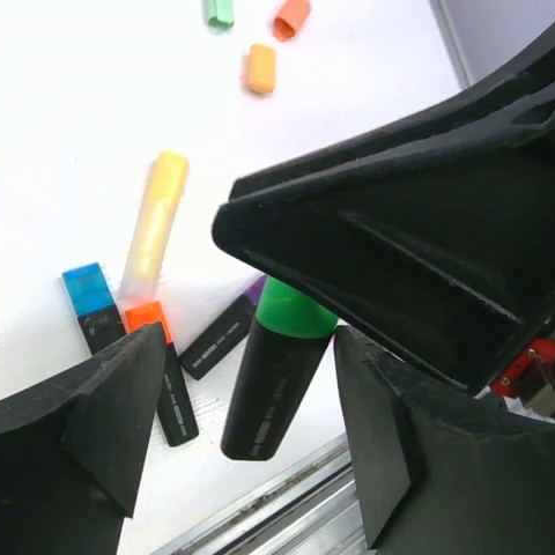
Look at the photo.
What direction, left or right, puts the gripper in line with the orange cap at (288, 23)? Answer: Right
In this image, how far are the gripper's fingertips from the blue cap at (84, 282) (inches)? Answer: 7.9 inches
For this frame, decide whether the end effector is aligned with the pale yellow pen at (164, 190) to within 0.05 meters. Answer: No
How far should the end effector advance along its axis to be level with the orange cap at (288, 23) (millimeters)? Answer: 366 millimeters
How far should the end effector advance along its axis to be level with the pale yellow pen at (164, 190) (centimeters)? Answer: 18.8 centimeters
